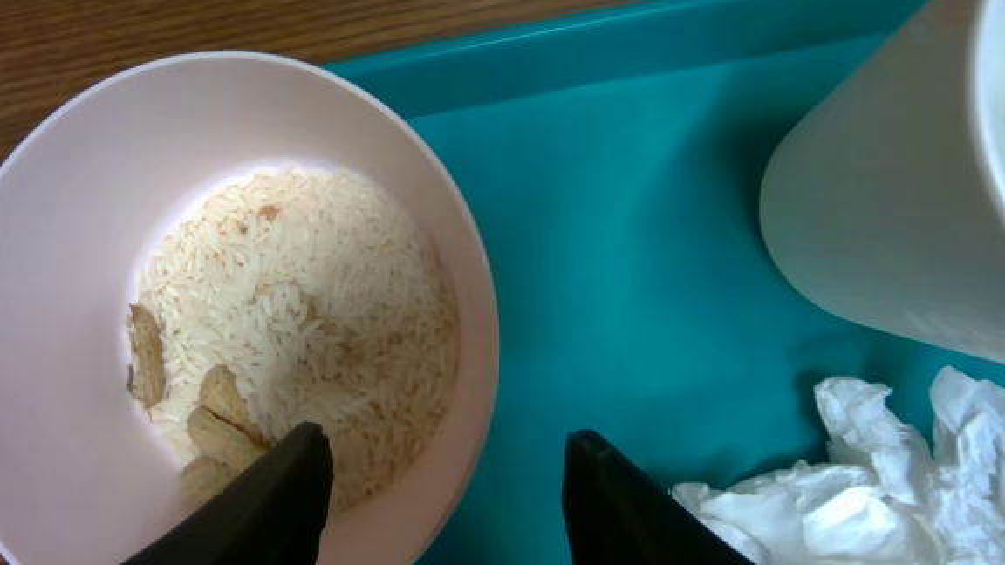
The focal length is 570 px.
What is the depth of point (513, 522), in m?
0.148
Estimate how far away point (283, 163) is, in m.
0.140
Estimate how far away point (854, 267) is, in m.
0.105
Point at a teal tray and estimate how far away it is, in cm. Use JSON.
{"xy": [639, 164], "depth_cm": 15.2}
